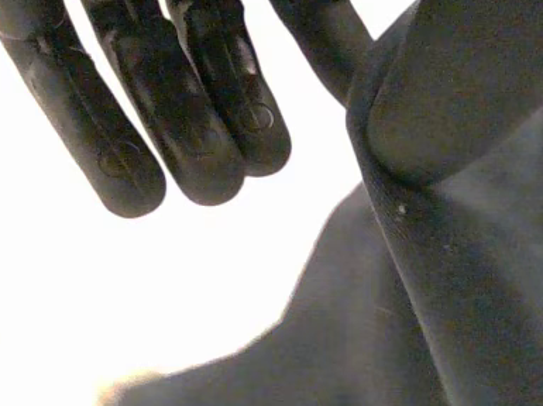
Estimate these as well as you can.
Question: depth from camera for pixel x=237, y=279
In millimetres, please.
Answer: 568

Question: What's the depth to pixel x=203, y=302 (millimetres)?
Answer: 556

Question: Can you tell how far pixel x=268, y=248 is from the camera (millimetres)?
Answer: 582

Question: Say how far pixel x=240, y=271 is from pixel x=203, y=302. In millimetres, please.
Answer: 49

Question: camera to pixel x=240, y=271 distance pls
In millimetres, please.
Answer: 570

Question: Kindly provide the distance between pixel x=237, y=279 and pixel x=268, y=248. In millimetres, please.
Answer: 46

